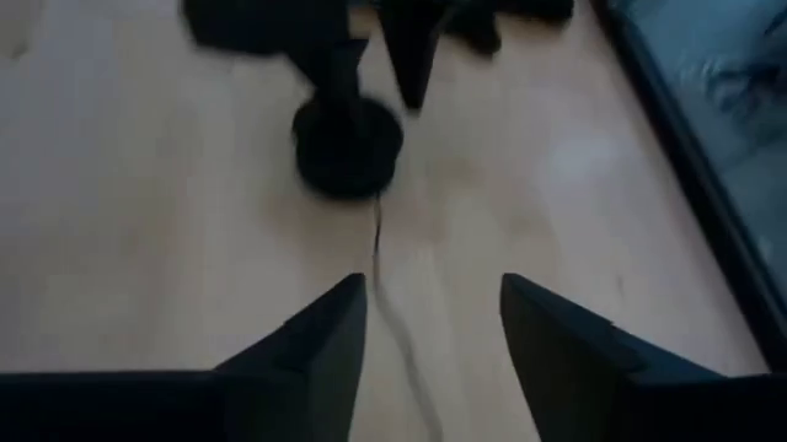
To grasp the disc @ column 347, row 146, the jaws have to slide left.
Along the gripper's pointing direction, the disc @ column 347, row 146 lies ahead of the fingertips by 17 cm.
